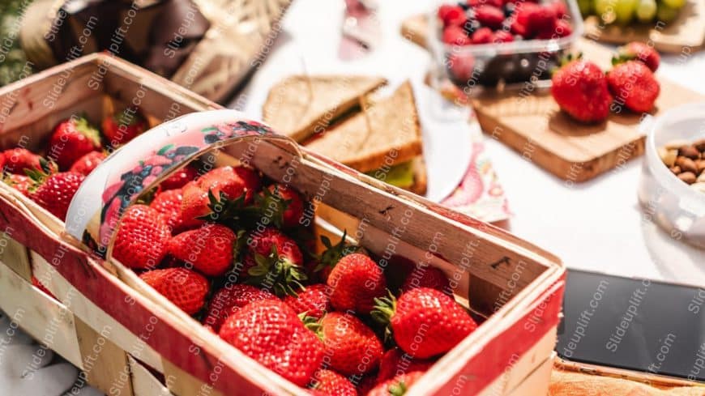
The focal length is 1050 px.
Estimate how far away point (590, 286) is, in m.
0.655
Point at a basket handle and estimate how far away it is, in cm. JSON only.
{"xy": [155, 168], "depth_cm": 49.7}
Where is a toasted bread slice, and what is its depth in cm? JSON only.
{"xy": [314, 101], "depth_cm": 88.2}
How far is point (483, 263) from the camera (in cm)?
52.4
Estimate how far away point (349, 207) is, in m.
0.582
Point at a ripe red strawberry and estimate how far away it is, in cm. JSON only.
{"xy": [275, 339], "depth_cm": 49.1}
